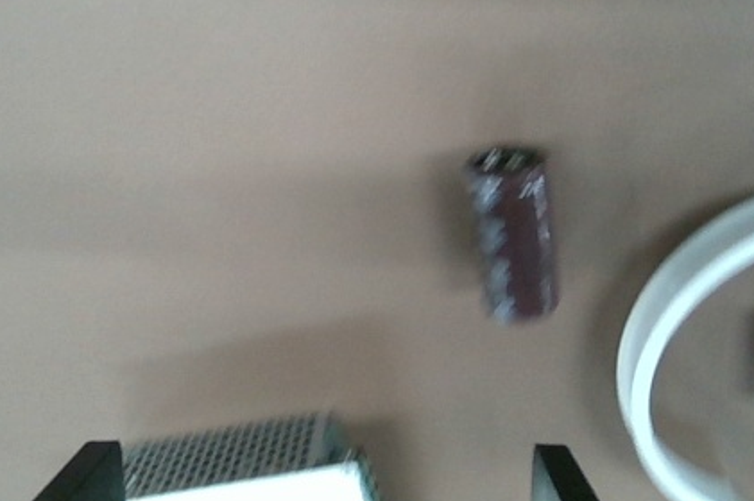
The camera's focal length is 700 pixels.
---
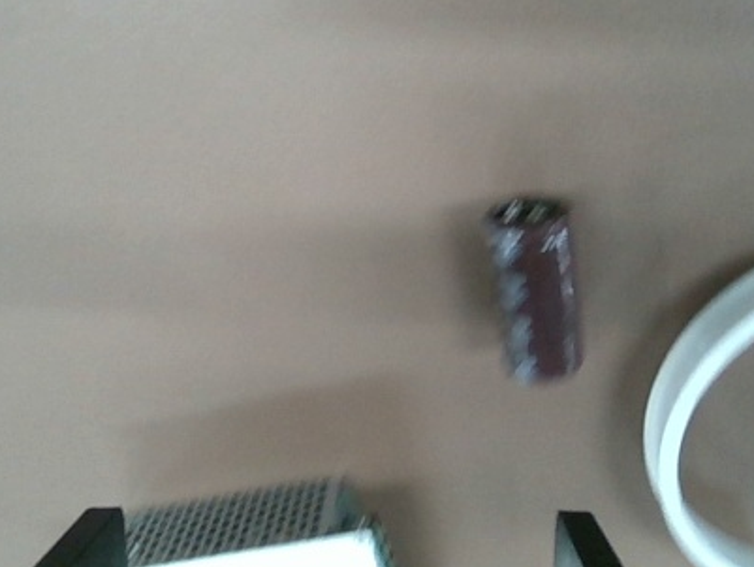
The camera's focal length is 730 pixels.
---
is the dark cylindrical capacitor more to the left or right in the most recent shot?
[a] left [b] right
b

